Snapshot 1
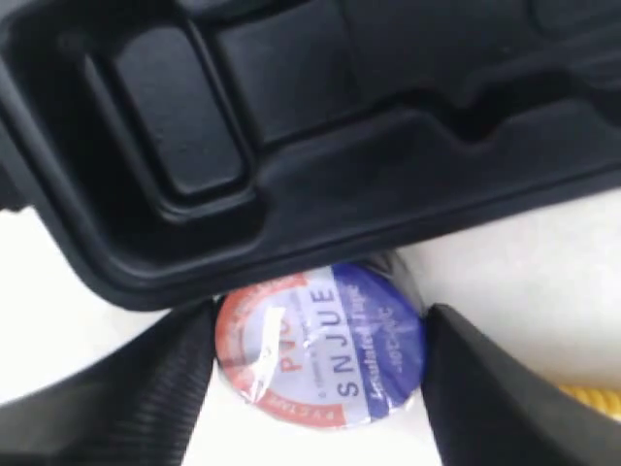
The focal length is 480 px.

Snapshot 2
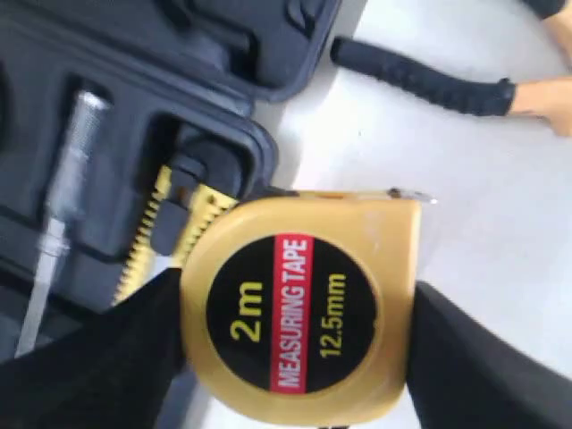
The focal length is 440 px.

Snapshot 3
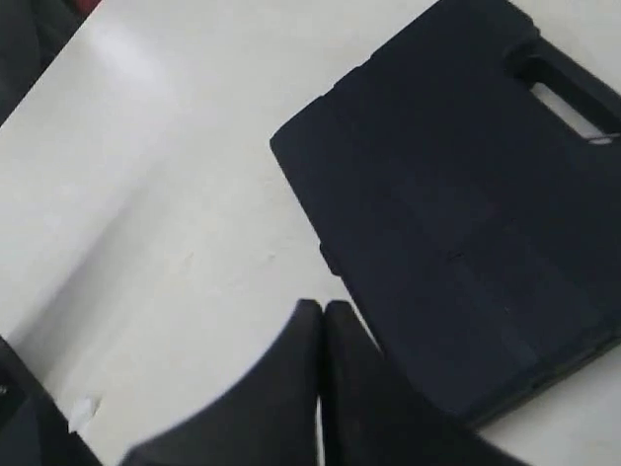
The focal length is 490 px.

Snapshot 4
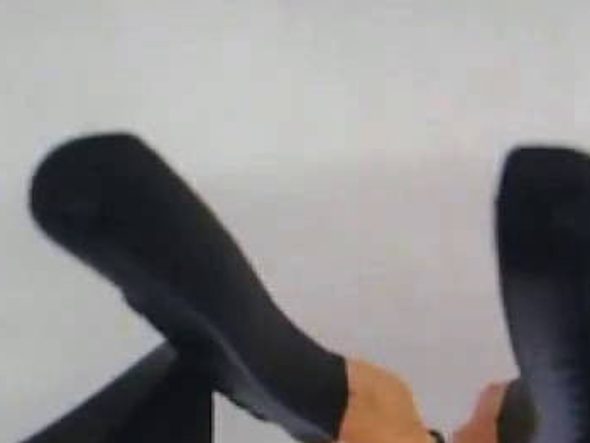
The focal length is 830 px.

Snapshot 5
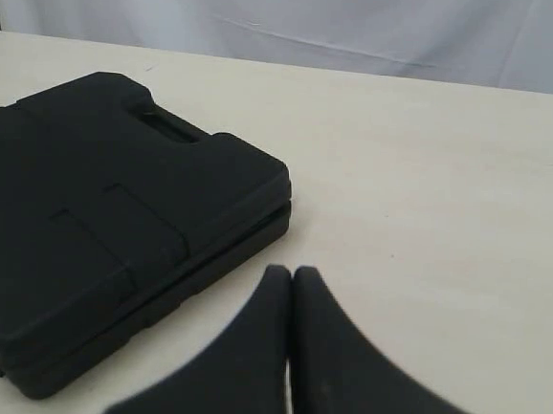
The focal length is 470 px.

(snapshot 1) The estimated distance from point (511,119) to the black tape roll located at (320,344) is 2.4 in.
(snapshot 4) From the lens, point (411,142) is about 9.2 in away.
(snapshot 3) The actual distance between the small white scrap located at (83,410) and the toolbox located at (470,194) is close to 15.0 in.
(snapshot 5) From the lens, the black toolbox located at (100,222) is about 12.2 in away.
